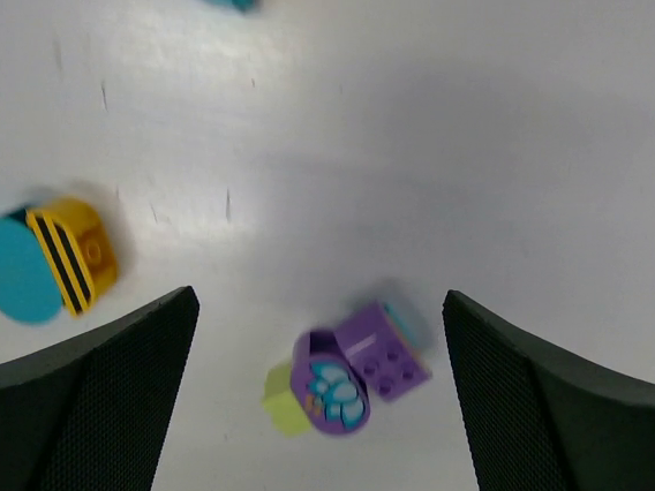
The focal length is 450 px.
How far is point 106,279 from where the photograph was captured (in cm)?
26.7

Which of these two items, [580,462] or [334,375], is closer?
[580,462]

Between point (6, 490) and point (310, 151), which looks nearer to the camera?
point (6, 490)

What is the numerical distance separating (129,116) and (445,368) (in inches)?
9.89

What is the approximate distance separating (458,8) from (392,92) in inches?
2.11

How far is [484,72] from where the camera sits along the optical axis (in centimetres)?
24.3

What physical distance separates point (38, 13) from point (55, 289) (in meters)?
0.145

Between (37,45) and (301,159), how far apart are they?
150mm

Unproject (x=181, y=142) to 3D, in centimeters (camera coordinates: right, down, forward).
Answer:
(-8.2, -5.8, 25.4)

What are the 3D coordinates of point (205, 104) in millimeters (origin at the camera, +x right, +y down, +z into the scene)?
(-67, -78, 248)

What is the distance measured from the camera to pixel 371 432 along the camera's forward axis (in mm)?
324

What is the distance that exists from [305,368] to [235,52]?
0.595ft

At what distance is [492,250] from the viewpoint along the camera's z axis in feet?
0.911

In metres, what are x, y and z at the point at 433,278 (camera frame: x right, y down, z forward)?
(0.067, 0.021, 0.283)

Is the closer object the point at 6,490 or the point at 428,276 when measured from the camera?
the point at 6,490

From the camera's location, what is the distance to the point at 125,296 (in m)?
0.286

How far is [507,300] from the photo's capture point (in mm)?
289

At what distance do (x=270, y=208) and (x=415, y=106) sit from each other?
0.101 meters

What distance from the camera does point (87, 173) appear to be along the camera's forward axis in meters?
0.260

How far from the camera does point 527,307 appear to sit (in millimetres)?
291

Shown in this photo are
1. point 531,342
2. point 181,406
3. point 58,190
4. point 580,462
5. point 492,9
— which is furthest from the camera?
point 181,406

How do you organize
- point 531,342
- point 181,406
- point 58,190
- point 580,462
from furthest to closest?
point 181,406 → point 58,190 → point 531,342 → point 580,462

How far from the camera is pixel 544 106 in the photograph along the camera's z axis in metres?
0.249
